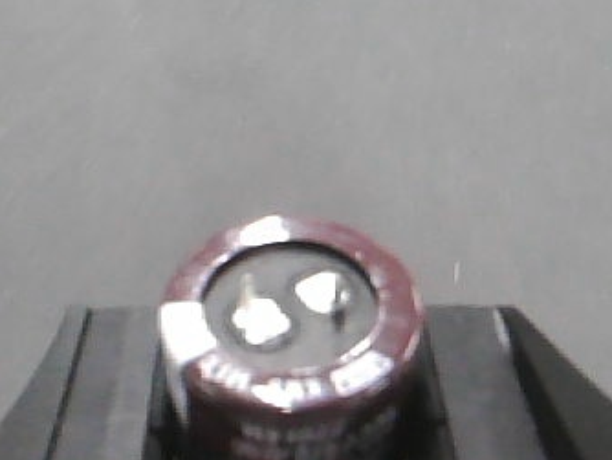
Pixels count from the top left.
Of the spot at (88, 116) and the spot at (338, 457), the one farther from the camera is the spot at (88, 116).
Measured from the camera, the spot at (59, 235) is 45.1 cm away.
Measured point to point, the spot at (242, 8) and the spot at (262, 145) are 11.2 cm apart.
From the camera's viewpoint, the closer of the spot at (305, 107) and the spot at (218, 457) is the spot at (218, 457).
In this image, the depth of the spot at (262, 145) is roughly 49.9 cm.
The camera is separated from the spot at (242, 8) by 55.8 cm.
